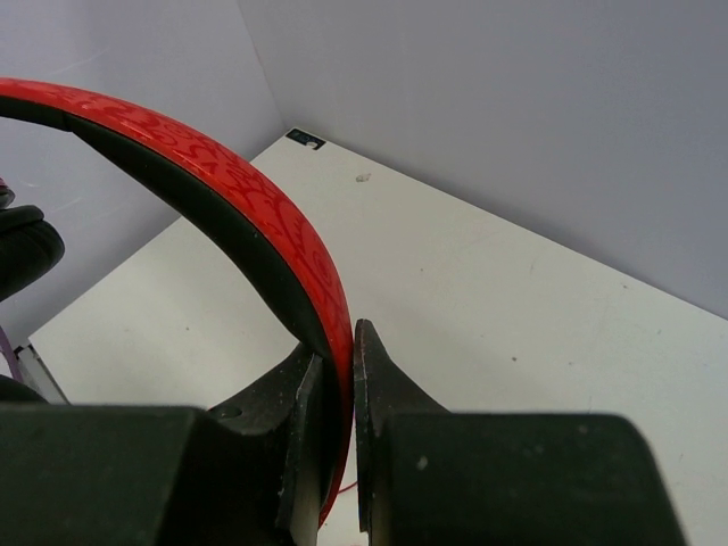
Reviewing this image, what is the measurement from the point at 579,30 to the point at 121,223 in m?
0.837

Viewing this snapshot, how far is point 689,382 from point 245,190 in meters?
0.659

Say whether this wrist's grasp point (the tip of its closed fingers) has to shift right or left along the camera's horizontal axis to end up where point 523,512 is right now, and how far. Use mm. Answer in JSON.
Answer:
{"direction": "right", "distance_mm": 17}

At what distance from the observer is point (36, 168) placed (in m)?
0.728

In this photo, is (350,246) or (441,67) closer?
(441,67)

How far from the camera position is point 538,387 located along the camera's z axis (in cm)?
59.7

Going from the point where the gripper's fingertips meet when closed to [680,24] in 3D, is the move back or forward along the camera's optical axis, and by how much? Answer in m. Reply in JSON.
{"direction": "forward", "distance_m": 0.272}

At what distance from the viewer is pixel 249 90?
95.8 cm

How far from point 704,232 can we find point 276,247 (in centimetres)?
62.9

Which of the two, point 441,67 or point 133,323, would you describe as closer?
point 441,67

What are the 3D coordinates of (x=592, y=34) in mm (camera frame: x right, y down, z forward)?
(249, -268, 481)

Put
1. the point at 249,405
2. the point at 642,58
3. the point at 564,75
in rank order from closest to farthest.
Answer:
the point at 249,405, the point at 642,58, the point at 564,75

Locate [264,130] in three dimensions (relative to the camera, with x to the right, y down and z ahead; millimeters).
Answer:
(-232, -348, 1033)

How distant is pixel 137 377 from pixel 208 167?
731 mm

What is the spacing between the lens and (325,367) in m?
0.113

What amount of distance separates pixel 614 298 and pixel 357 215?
0.454 metres

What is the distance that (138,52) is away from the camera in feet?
2.493

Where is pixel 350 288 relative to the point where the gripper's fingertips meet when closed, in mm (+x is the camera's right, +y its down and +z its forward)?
(-16, -2, 601)

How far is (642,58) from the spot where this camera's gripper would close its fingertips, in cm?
50.0

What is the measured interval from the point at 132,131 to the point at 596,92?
56.7cm

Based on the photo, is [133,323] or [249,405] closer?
[249,405]

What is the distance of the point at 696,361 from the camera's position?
1.900 ft

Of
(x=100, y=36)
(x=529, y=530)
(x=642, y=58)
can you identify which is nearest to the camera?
(x=529, y=530)

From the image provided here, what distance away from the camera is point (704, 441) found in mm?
524

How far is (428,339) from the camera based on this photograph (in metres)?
0.669

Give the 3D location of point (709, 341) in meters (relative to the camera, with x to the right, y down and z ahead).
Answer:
(0.463, 0.083, 0.591)

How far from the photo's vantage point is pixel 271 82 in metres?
0.981
